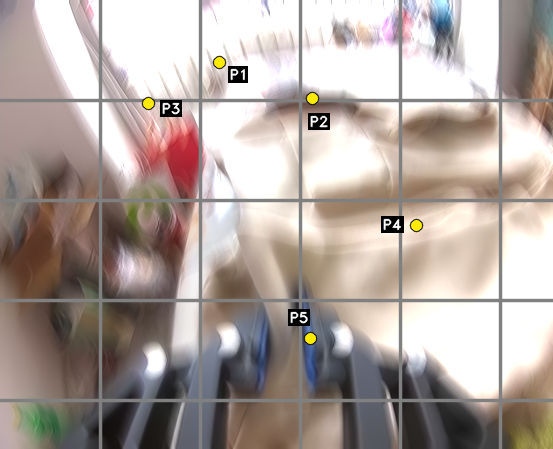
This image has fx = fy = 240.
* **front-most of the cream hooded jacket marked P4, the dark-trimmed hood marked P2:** cream hooded jacket
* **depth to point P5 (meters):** 0.080
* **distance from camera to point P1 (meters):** 1.694
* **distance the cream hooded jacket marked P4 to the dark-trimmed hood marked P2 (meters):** 0.195
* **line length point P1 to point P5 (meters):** 2.239
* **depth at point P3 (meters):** 1.739
